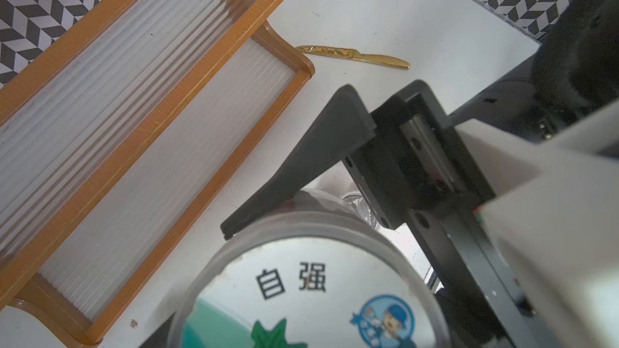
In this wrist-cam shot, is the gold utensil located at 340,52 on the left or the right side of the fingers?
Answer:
Confirmed: right.
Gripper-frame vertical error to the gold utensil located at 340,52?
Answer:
It's 53 millimeters up in the gripper's frame.
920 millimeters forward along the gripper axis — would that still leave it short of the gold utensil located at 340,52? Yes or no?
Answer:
No
